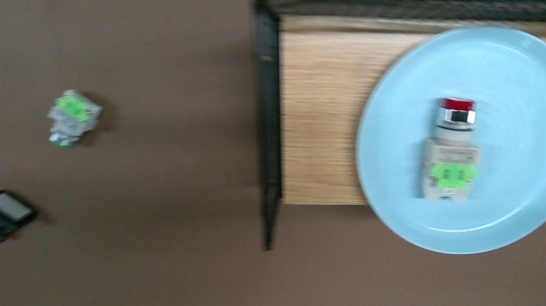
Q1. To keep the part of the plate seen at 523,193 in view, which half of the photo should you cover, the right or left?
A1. left

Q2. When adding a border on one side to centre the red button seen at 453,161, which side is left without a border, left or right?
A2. left

